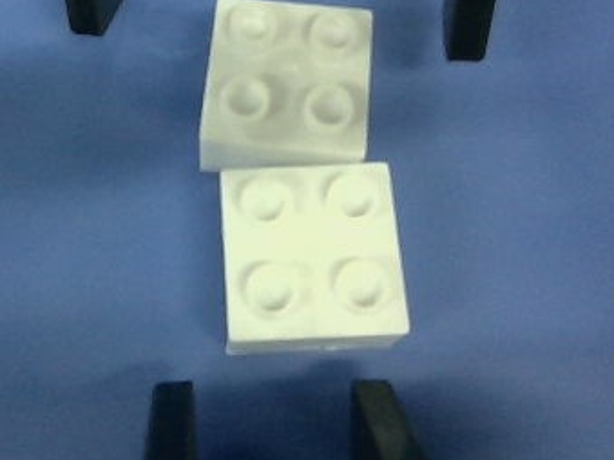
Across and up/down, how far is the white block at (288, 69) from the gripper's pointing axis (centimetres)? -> 0.3 to the right, then 6.9 up
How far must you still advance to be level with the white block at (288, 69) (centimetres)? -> 0.9
